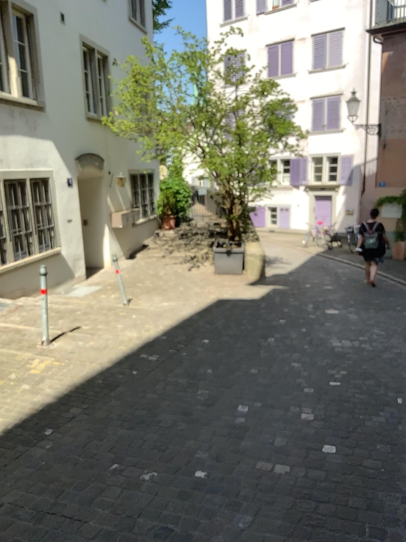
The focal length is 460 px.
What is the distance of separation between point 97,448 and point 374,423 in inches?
75.4

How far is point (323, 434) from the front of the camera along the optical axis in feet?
10.1

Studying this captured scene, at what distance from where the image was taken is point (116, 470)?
272 centimetres

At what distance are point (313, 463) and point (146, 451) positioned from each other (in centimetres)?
104

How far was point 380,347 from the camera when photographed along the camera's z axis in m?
4.90

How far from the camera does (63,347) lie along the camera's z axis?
4.91 m

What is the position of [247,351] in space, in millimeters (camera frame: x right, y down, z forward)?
(466, 877, 4895)

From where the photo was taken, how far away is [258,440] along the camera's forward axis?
3021 mm

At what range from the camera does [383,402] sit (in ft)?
11.7

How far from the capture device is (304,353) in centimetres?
480

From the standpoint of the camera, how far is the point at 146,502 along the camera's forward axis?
7.93 ft

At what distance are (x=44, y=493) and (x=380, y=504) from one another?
179cm

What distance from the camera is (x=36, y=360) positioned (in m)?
4.49

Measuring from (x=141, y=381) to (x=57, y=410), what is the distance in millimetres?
817

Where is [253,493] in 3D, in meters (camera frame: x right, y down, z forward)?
(0.27, 1.21, 2.46)

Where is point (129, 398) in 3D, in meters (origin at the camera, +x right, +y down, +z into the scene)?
(-0.61, 1.05, 3.72)
